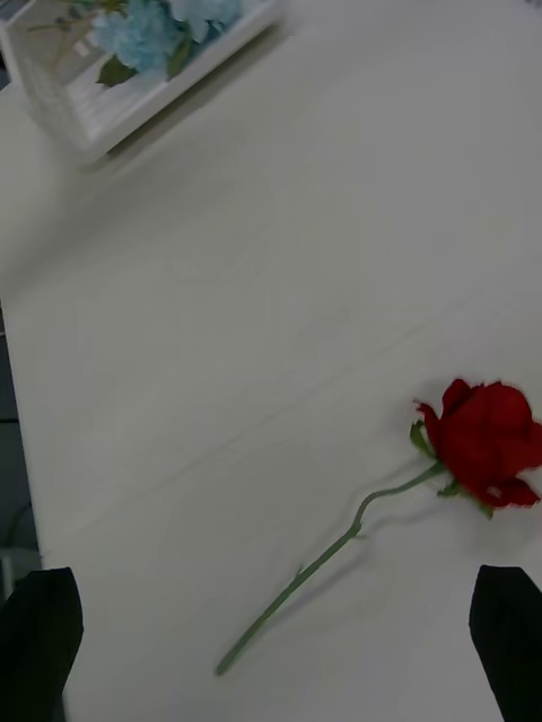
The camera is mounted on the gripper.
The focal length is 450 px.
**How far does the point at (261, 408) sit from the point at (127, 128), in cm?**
about 45.5 centimeters

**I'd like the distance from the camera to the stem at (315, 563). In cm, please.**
about 35.0 centimeters

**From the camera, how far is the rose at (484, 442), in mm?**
about 274 millimeters

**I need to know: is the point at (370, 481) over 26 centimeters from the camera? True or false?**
true

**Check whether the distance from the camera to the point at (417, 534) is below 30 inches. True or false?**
true

